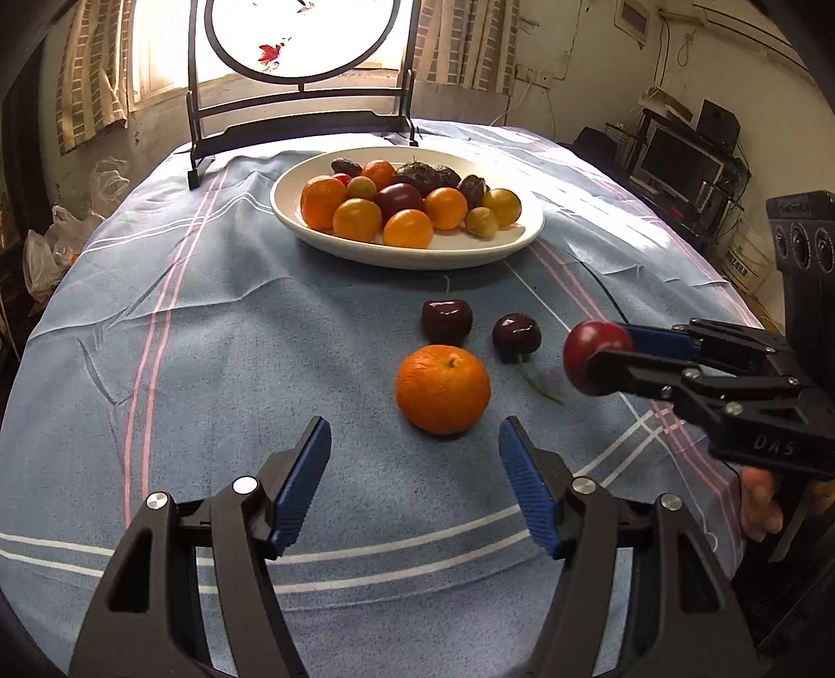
Would choosing the larger yellow-orange fruit at x=442, y=387 be an error if the request was for whichever of the larger yellow-orange fruit at x=442, y=387 and the red cherry tomato at x=589, y=337 is further right in the image? -> yes
Would a small pan to the right move the red cherry tomato at x=589, y=337 closer to the edge of the picture? -> no
Would turning the camera right reduce the error in centring the white plate at x=285, y=198? -> no
